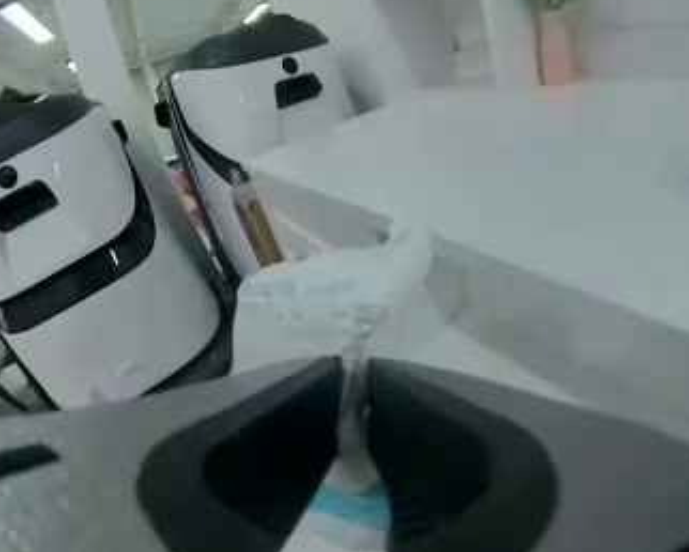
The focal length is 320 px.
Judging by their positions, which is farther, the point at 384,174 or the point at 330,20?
the point at 330,20

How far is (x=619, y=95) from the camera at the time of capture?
300 mm

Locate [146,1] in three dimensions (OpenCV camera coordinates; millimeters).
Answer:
(-2379, -3004, 2552)

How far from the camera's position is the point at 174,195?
1376 mm

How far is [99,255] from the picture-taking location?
70.0 centimetres

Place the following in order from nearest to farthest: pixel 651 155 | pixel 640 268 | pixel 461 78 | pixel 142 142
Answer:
1. pixel 640 268
2. pixel 651 155
3. pixel 461 78
4. pixel 142 142

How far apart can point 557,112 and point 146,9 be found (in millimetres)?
4704

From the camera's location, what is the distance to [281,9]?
1.137m

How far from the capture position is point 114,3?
2.239m

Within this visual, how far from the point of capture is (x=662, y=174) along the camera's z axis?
15.4 cm

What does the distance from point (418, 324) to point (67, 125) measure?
2.867 ft

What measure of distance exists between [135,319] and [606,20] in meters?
1.237

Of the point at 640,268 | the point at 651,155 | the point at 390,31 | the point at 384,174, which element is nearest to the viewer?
the point at 640,268

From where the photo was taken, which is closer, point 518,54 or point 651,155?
point 651,155

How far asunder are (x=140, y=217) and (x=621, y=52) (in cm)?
115.2

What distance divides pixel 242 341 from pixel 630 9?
0.713 metres

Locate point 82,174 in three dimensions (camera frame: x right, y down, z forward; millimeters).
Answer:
(-635, -213, 636)

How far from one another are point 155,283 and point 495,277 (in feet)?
2.887

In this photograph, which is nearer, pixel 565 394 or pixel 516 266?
pixel 516 266

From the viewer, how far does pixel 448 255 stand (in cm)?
18.9

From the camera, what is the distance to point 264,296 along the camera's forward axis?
0.433 ft

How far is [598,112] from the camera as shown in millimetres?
271

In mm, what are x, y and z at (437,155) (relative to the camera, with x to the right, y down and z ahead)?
(94, -120, 300)
